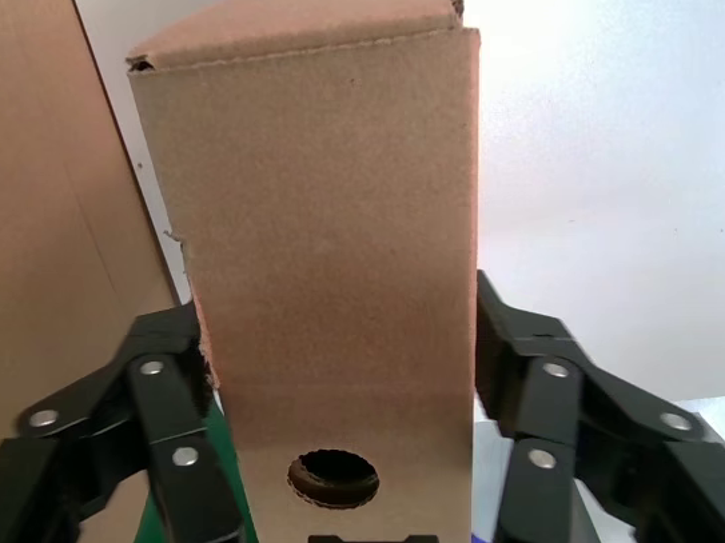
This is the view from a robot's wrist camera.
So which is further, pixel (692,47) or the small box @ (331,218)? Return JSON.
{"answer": "pixel (692,47)"}
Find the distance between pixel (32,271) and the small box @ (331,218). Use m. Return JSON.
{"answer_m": 0.191}
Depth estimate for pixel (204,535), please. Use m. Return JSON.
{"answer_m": 0.078}
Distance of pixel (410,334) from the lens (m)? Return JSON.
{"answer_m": 0.116}
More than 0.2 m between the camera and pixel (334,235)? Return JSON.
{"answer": false}
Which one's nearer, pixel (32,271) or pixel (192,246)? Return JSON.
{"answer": "pixel (192,246)"}
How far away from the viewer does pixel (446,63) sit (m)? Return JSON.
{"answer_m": 0.090}
